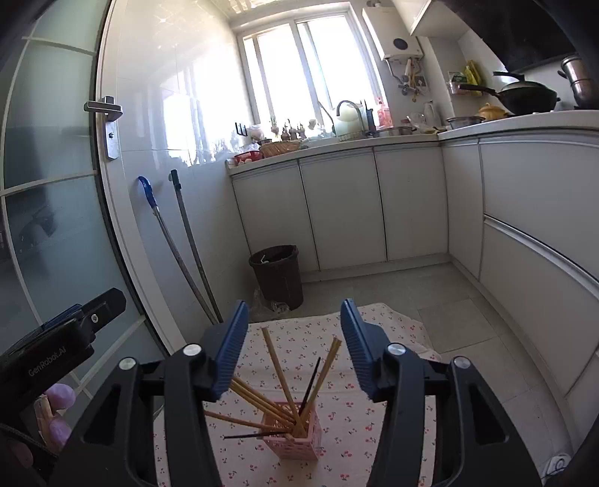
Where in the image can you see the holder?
(294, 436)

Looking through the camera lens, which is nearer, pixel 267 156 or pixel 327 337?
pixel 327 337

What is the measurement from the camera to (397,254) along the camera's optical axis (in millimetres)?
1260

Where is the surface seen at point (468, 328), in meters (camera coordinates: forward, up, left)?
(0.707, -0.332, -0.708)

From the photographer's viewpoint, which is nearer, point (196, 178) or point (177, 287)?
point (177, 287)

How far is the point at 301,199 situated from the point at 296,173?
0.474 feet

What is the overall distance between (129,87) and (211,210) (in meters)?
0.696

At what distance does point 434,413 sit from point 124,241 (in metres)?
0.731

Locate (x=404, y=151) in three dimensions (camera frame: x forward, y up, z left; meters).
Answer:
(1.053, 0.507, -0.578)

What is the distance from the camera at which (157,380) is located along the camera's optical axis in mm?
65

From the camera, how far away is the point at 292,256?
3.673ft

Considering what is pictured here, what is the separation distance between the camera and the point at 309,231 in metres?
1.300

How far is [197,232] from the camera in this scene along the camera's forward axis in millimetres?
912

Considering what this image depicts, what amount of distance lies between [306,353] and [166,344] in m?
0.368

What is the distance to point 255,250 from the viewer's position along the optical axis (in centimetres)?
140.0

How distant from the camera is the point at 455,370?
2.51 inches

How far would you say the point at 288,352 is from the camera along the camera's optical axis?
529 millimetres

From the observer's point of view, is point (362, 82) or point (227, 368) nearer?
point (227, 368)
